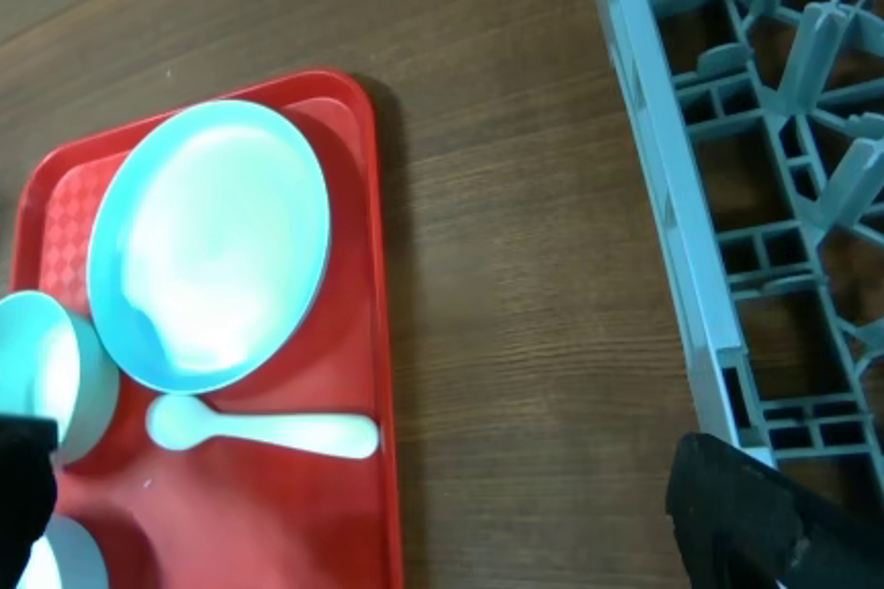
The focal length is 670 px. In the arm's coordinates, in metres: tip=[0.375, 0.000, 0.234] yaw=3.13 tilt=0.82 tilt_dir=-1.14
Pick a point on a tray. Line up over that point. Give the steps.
Tray: pixel (232, 514)
Going straight down, the gripper lands at: (577, 437)
Offset right in the image: about -0.191 m
Offset up in the image: about -0.044 m
Image right, in the arm's axes = (cos(yaw), sin(yaw)) = (cos(3.13), sin(3.13)) = (-1.000, 0.012)
Image up, in the arm's axes = (-sin(yaw), cos(yaw)) = (-0.012, -1.000)
Move = offset right * image right + offset up * image up = -0.191 * (-1.000, 0.012) + (-0.044) * (-0.012, -1.000) = (0.192, 0.042) m
Target = tip + move = (0.375, 0.000) + (0.192, 0.042) = (0.567, 0.042) m
Distance to move = sqrt(0.192^2 + 0.042^2) = 0.197 m
Lined up before the move (within 0.02 m)? 0.197 >= 0.02, so no
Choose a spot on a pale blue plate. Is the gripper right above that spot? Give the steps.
Pale blue plate: pixel (209, 242)
Going straight down, the gripper lands at: (577, 437)
Offset right in the image: about -0.217 m
Offset up in the image: about 0.116 m
Image right, in the arm's axes = (cos(yaw), sin(yaw)) = (cos(3.13), sin(3.13)) = (-1.000, 0.012)
Image up, in the arm's axes = (-sin(yaw), cos(yaw)) = (-0.012, -1.000)
Move = offset right * image right + offset up * image up = -0.217 * (-1.000, 0.012) + 0.116 * (-0.012, -1.000) = (0.216, -0.119) m
Target = tip + move = (0.375, 0.000) + (0.216, -0.119) = (0.591, -0.119) m
Distance to move = sqrt(0.216^2 + (-0.119)^2) = 0.247 m
Lined up (within 0.02 m)? 0.247 >= 0.02, so no
